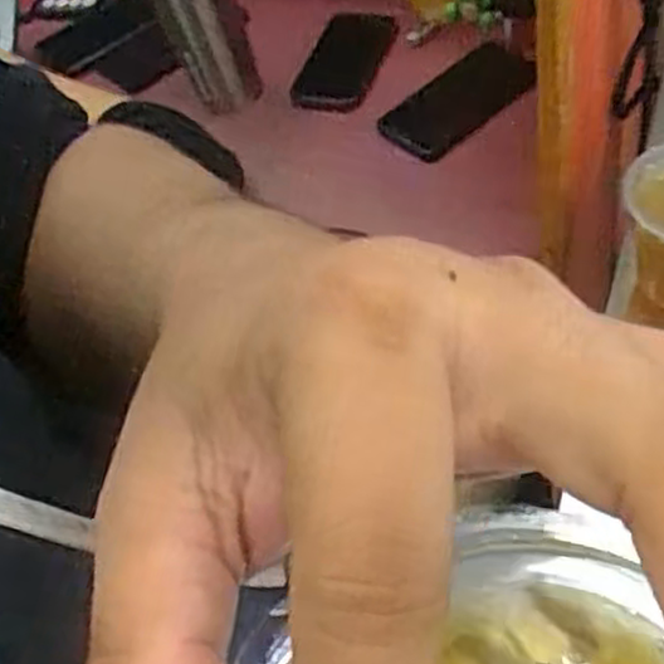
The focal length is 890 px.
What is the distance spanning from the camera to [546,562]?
5.72 inches

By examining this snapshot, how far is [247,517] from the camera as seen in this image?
0.151 m

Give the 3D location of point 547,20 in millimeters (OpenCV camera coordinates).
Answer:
(129, -186, 517)

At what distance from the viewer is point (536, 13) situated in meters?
0.513

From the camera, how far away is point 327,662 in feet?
0.367

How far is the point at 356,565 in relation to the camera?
112 mm

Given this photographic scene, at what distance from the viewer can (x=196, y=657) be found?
134 mm

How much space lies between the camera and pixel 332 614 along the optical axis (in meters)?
0.111

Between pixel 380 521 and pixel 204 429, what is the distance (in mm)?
45

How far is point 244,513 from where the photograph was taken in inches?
5.95

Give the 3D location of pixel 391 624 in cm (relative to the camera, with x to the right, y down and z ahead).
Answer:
(0.8, 3.6, 11.1)

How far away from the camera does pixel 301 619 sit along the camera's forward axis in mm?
113

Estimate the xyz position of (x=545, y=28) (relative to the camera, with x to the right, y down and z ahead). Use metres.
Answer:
(0.129, -0.183, 0.522)
